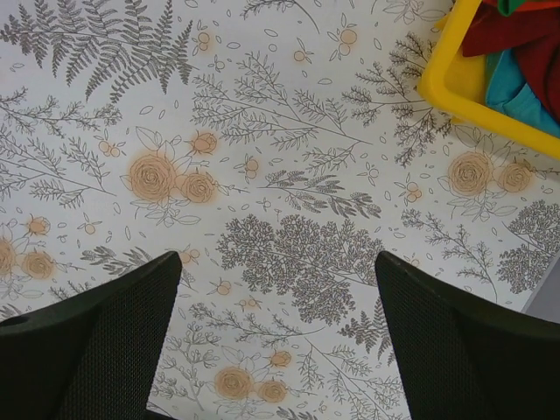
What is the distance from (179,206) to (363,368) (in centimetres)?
24.2

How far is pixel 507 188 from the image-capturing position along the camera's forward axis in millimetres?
303

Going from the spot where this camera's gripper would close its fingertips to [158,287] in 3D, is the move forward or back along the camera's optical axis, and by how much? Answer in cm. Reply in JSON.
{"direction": "back", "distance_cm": 2.7}

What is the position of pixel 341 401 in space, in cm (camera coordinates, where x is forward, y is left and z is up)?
(35.4, -6.4, -19.4)

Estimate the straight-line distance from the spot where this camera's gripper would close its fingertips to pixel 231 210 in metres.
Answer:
0.166

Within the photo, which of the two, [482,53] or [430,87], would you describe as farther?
[482,53]

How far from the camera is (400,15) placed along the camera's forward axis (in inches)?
10.70

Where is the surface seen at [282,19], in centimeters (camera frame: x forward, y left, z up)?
(27.3, -0.2, 15.5)

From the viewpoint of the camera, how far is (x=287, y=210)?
30.8cm

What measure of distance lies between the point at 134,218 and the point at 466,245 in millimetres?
306

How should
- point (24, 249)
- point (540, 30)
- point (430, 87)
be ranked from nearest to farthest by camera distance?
1. point (430, 87)
2. point (540, 30)
3. point (24, 249)

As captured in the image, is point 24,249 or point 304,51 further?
point 24,249

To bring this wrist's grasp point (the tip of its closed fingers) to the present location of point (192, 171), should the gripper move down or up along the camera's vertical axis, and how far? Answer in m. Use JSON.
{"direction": "up", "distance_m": 0.057}

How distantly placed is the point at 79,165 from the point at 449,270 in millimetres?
350

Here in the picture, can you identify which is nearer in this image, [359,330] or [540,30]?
[540,30]

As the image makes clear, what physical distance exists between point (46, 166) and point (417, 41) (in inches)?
13.10

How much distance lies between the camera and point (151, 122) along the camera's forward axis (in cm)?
29.1

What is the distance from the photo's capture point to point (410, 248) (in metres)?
0.316

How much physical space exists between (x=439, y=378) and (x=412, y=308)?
0.90 inches

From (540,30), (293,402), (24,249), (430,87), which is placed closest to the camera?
(430,87)

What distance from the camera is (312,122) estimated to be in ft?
0.955

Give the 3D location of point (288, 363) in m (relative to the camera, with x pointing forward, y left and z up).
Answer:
(0.344, -0.008, -0.150)

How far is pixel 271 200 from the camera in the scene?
30.6cm

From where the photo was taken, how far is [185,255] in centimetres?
31.8

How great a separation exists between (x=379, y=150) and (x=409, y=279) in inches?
8.03

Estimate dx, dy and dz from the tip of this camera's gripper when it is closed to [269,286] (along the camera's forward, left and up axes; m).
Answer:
(0.176, 0.008, -0.049)

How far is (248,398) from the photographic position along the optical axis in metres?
0.353
